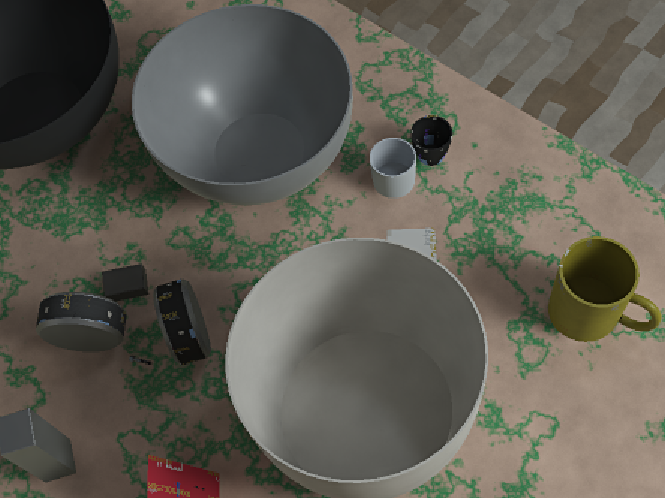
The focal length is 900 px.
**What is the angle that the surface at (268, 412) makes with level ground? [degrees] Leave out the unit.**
73

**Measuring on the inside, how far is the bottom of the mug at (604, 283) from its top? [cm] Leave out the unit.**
8.3

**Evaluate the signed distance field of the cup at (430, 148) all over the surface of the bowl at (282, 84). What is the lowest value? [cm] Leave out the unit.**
7.1

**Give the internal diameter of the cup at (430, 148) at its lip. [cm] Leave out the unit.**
4.2

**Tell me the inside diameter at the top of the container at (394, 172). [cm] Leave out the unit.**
4.8

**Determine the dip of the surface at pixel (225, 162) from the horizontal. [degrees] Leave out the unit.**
1

